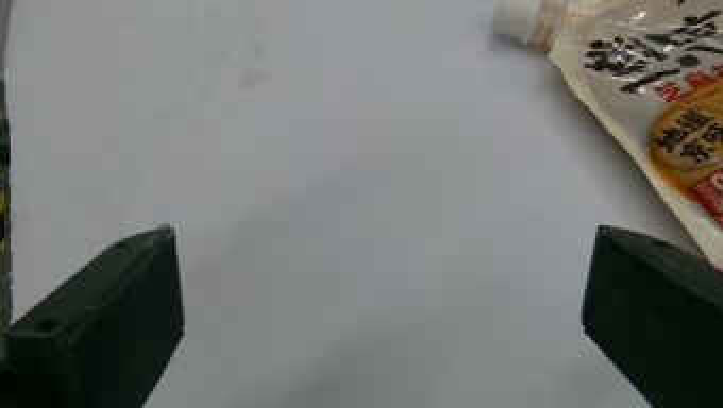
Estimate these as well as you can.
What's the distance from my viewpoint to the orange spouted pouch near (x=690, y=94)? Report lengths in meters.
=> ~0.161 m.
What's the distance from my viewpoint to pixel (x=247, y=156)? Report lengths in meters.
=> ~0.193 m.
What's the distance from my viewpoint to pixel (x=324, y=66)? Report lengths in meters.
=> ~0.220 m.
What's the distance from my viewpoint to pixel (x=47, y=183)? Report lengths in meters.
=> ~0.198 m.
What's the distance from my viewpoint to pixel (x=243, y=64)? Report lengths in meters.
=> ~0.229 m.
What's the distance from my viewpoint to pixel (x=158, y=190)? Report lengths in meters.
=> ~0.188 m.
